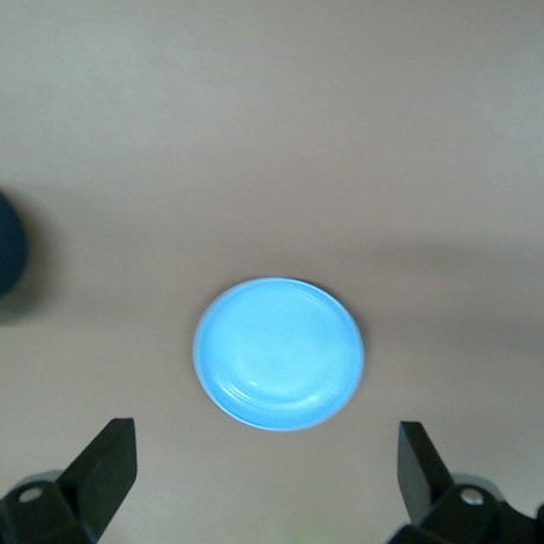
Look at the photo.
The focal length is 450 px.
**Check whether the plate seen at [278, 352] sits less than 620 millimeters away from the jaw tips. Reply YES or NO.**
YES

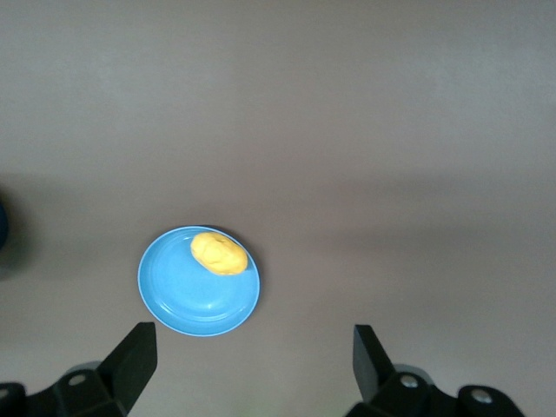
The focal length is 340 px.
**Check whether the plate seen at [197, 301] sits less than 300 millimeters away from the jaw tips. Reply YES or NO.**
NO

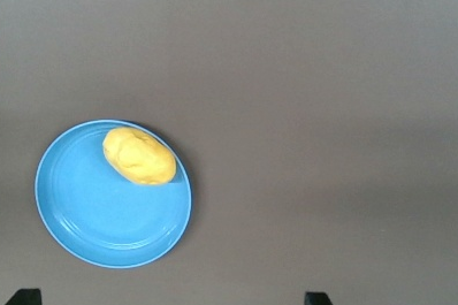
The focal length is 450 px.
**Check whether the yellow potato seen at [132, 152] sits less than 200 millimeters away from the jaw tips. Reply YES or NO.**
NO

